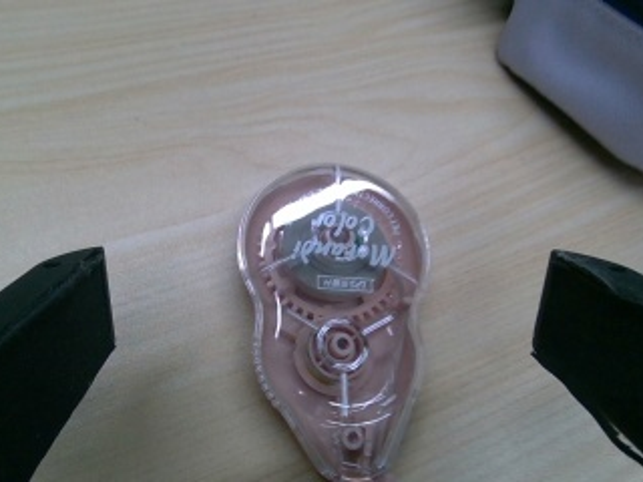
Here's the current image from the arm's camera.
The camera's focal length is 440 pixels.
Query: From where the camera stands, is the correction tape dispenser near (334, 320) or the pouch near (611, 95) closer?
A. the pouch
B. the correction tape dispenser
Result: B. the correction tape dispenser
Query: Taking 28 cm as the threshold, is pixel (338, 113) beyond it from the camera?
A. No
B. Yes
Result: A. No
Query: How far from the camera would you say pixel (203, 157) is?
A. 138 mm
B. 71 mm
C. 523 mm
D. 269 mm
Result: A. 138 mm
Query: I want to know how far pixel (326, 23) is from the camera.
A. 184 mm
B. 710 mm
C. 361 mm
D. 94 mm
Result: A. 184 mm
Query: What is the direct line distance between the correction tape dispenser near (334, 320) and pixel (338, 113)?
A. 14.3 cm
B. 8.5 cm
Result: B. 8.5 cm
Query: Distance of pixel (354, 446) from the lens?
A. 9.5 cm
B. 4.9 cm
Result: A. 9.5 cm
